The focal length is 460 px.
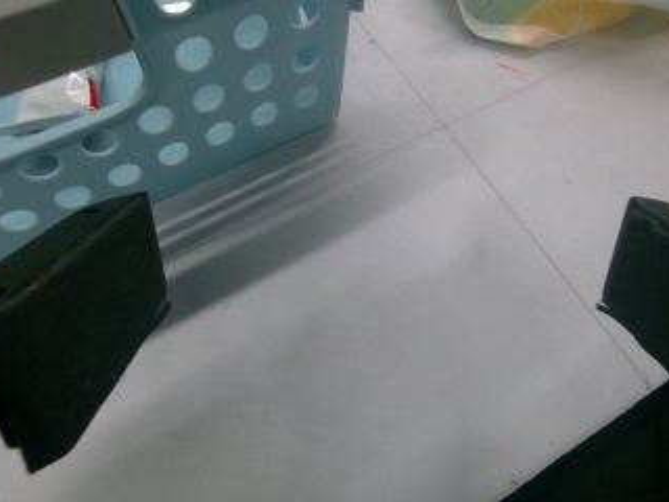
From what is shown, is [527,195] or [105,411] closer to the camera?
[105,411]

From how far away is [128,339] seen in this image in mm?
77

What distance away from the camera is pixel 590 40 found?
187 millimetres

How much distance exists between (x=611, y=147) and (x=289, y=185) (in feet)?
0.39

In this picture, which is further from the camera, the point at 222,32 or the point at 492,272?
the point at 492,272

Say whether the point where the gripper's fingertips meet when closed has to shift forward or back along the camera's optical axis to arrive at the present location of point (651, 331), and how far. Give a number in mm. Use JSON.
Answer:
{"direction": "back", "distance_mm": 33}

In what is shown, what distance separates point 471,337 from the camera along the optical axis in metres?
0.14

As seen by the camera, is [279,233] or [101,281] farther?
[279,233]

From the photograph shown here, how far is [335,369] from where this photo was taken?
0.434ft

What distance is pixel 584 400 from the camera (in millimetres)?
127

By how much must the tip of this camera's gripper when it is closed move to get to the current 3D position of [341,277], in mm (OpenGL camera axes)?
(-7, -13, -37)

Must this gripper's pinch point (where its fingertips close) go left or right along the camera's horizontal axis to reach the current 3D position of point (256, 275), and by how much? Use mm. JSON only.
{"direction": "left", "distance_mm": 34}

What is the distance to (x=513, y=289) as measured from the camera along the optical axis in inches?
5.58

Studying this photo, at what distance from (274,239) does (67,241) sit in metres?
0.08

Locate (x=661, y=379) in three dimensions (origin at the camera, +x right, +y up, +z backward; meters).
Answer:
(0.097, -0.038, -0.130)

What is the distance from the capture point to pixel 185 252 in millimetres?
148

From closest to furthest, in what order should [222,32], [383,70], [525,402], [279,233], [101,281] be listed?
1. [101,281]
2. [222,32]
3. [525,402]
4. [279,233]
5. [383,70]

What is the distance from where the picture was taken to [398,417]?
12.6cm

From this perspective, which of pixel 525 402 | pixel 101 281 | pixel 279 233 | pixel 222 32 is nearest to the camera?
pixel 101 281

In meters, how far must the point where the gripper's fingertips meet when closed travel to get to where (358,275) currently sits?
0.04

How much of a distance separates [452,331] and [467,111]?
0.09m

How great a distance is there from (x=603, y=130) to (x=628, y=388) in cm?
9.6

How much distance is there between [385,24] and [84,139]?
132 millimetres

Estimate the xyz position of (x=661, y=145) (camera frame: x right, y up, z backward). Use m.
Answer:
(0.124, 0.040, -0.165)

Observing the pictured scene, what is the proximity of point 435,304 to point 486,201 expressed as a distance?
0.04 meters

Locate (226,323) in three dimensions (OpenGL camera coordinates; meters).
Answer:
(-0.032, -0.022, -0.138)

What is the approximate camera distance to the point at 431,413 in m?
0.13
